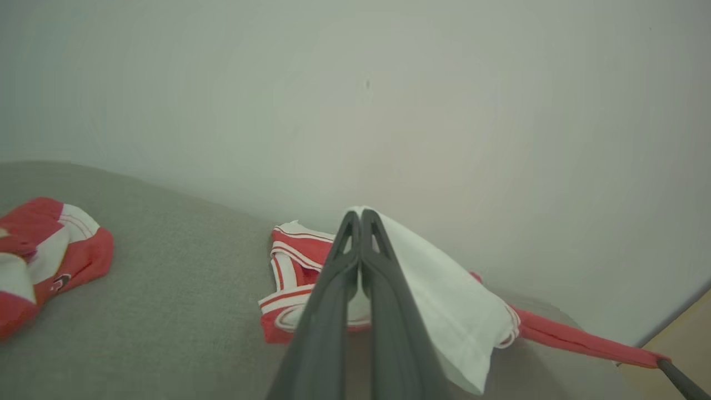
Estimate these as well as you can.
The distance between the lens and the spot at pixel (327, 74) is 46.7cm.
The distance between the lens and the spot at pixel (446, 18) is 45.5cm.
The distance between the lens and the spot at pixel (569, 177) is 62.4cm.
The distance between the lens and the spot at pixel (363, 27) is 44.3cm.
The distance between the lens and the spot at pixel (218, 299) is 26.0cm.
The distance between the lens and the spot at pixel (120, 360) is 18.5cm.
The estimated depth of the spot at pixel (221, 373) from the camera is 20.7cm.
